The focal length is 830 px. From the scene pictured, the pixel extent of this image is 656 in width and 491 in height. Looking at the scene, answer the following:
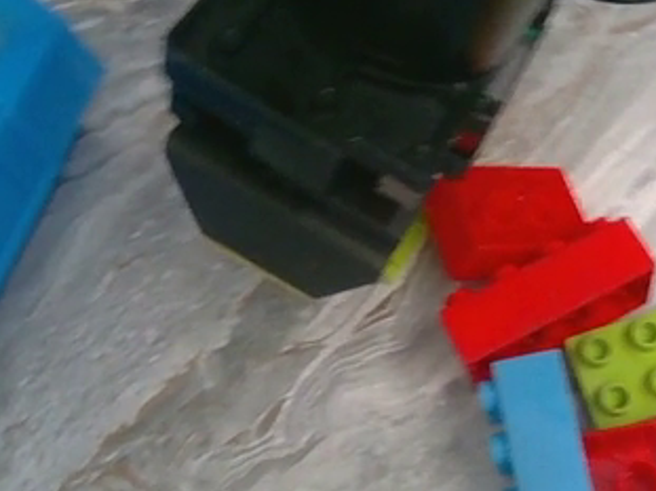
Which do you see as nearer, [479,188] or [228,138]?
[228,138]

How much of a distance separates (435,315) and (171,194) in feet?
0.377

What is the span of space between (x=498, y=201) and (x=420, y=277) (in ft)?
0.134

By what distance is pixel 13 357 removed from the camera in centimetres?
31.4

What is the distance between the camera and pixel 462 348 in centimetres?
23.6

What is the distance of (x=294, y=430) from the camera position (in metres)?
0.272

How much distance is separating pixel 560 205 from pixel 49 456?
0.193 meters

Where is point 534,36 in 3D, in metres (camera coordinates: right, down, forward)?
(0.051, -0.052, 0.203)

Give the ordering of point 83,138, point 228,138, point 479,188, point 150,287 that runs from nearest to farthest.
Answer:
point 228,138, point 479,188, point 150,287, point 83,138

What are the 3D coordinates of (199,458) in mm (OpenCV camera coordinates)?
(-42, 71, 277)

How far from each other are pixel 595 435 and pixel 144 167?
20.1cm

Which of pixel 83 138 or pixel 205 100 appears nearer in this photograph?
pixel 205 100

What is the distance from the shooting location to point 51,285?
32.2cm

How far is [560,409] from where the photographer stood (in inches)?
8.68

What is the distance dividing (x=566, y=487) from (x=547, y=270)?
63 millimetres

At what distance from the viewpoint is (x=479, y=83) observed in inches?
7.19

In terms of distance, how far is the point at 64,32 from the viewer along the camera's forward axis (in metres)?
0.304

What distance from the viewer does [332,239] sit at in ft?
0.658

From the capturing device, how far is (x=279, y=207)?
20.0 centimetres

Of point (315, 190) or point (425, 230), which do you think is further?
point (425, 230)

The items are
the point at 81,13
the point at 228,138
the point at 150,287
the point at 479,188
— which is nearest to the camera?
the point at 228,138

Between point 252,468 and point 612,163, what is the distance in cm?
16.1

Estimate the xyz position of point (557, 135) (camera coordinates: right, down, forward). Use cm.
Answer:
(8.3, -3.9, 29.2)
